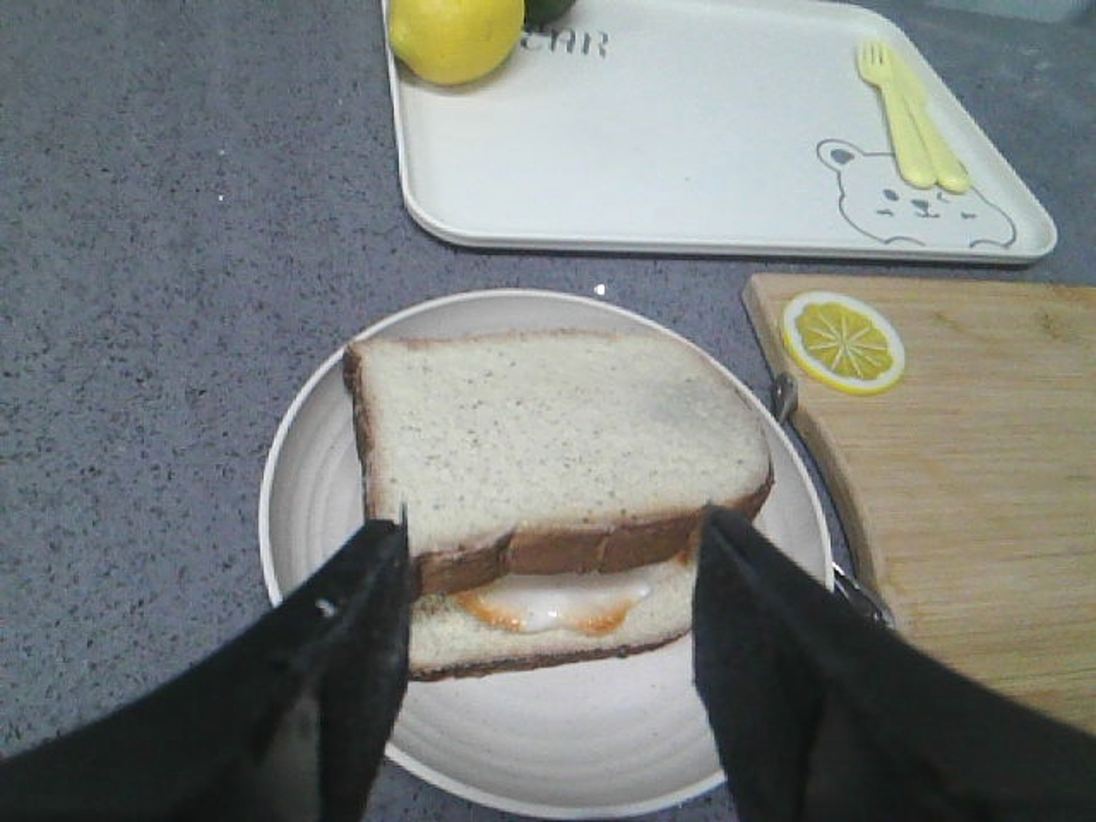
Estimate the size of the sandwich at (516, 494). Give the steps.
Actual size ~ 13.5 cm
Endpoints: (366, 513), (769, 463)
Size in the image = sqrt((769 - 366)**2 + (513 - 463)**2) = 406 px
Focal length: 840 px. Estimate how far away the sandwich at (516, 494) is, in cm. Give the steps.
Depth = focal length * actual size / size in the image = 840 * 13.5 / 406 = 27.9 cm
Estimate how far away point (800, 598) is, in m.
0.09
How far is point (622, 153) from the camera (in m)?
0.47
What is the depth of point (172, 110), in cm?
42.2
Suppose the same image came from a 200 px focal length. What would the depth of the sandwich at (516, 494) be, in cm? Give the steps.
Depth = focal length * actual size / size in the image = 200 * 13.5 / 406 = 6.7 cm
